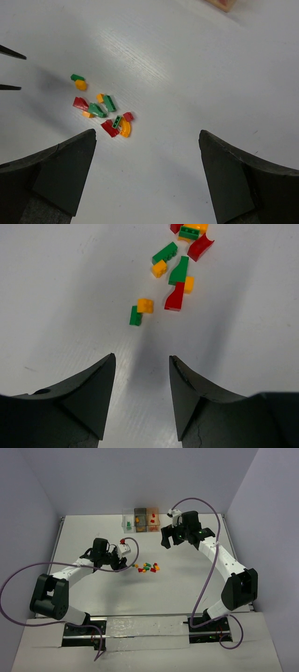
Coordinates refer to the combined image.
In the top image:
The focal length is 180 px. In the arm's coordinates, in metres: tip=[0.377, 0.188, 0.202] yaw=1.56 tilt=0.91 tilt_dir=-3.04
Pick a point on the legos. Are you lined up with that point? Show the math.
Legos: pixel (109, 103)
Going straight down, the gripper lands at: (166, 123)
Offset right in the image: about -0.104 m
Offset up in the image: about 0.037 m
Image right, in the arm's axes = (cos(yaw), sin(yaw)) = (cos(1.56), sin(1.56)) = (0.011, 1.000)
Image up, in the arm's axes = (-sin(yaw), cos(yaw)) = (-1.000, 0.011)
Move = offset right * image right + offset up * image up = -0.104 * (0.011, 1.000) + 0.037 * (-1.000, 0.011) = (-0.038, -0.104) m
New position = tip + move = (0.377, 0.188) + (-0.038, -0.104) = (0.339, 0.084) m
Length of the move = sqrt((-0.038)^2 + (-0.104)^2) = 0.111 m
Lined up (within 0.02 m)? 0.111 >= 0.02, so no
